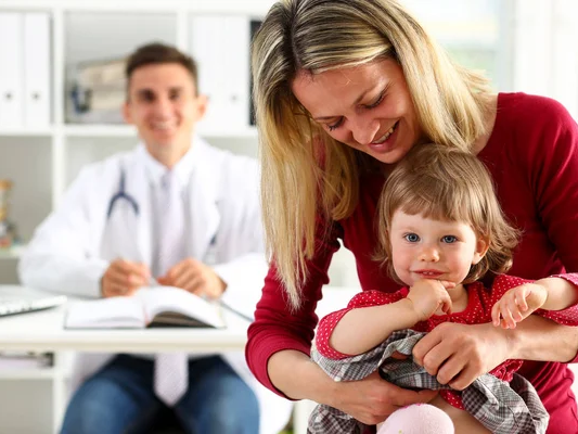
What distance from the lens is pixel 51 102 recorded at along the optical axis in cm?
348

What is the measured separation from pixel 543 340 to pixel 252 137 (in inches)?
101

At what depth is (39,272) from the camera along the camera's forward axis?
2.60 metres

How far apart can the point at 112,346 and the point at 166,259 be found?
883 millimetres

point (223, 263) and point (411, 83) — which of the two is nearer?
point (411, 83)

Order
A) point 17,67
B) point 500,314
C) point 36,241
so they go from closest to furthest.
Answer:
point 500,314
point 36,241
point 17,67

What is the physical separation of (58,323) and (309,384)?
39.0 inches

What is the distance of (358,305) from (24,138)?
9.14ft

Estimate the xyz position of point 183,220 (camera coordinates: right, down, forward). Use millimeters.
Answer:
(-339, 12, 2910)

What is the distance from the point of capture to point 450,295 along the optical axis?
50.6 inches

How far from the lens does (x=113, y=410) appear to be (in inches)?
87.5

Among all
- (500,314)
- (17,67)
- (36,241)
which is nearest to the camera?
(500,314)

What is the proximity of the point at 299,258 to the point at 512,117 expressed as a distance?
40cm

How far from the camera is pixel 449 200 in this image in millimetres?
1246

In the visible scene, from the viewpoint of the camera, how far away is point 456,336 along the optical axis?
3.91ft

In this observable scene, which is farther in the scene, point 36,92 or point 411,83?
point 36,92

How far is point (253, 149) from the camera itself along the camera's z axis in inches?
150

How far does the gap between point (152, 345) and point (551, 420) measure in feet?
3.10

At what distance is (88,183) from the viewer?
2.91 meters

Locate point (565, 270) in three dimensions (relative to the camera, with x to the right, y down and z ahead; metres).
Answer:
(0.43, 0.08, 1.40)

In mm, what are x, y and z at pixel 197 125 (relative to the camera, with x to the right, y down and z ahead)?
(-348, -350, 3445)

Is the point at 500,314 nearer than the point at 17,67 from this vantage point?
Yes

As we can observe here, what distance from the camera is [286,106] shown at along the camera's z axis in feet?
4.60
